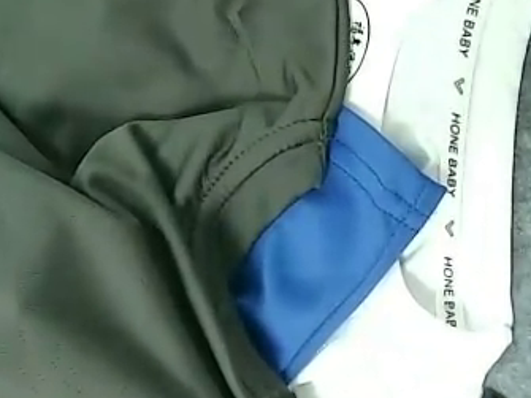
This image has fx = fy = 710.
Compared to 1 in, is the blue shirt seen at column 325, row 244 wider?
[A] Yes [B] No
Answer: A
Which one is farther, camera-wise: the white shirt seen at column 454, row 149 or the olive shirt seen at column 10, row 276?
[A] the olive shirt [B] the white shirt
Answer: B
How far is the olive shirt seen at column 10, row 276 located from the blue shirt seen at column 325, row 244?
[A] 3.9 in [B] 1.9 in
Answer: A
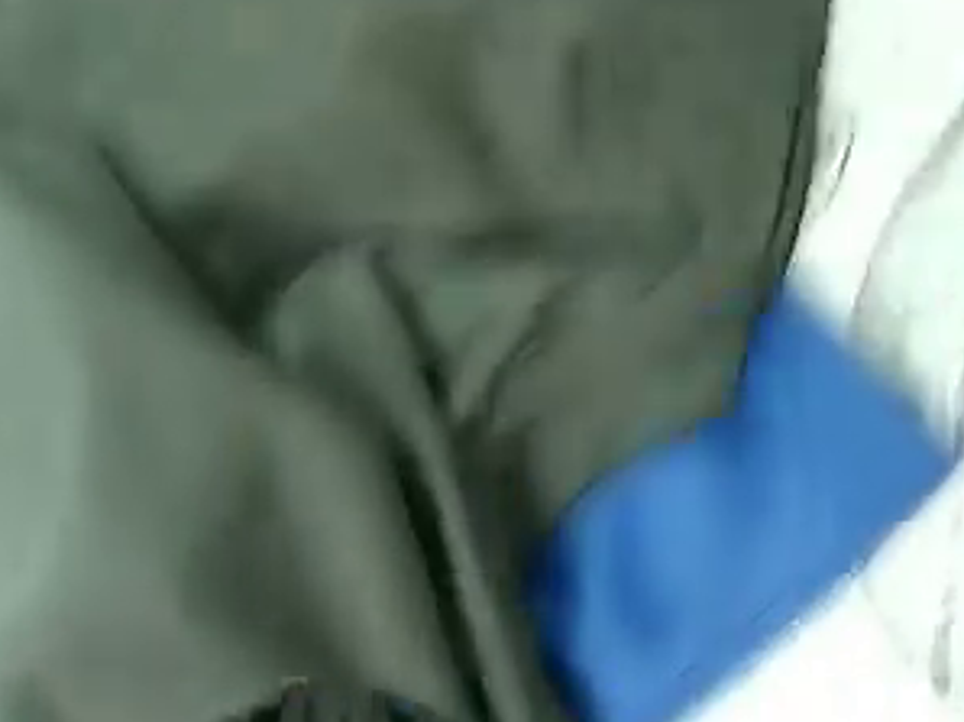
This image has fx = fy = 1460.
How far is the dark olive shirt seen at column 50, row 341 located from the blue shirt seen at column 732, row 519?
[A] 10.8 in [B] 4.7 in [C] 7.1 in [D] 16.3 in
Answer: B
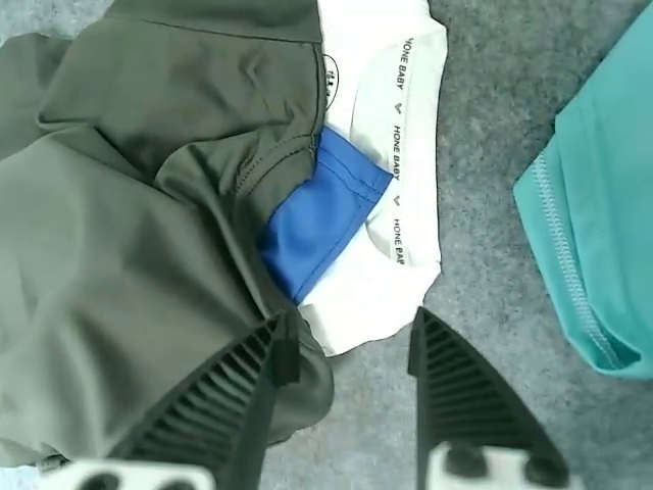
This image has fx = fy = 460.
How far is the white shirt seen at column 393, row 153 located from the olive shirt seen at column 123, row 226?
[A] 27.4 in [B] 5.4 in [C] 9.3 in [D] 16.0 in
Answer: B
